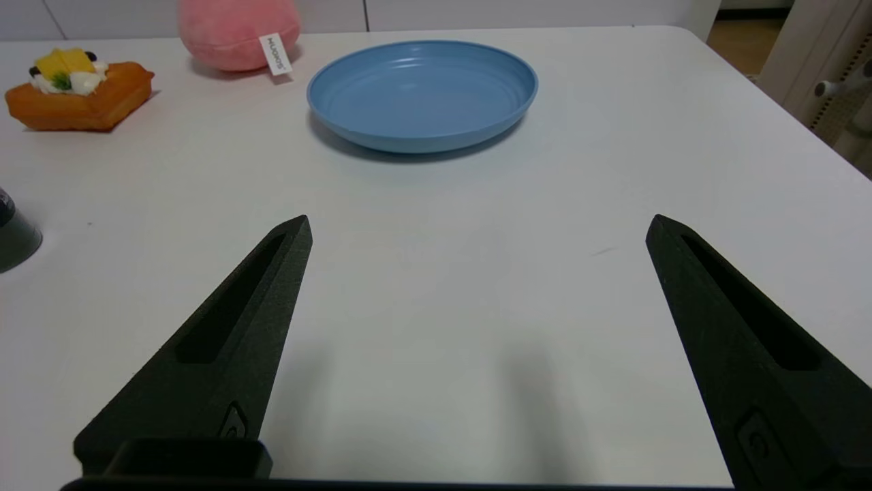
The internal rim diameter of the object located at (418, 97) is 19.1 cm.
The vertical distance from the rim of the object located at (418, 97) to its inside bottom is 2.2 cm.
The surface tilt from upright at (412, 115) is 89 degrees.
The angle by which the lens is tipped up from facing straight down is 47 degrees.
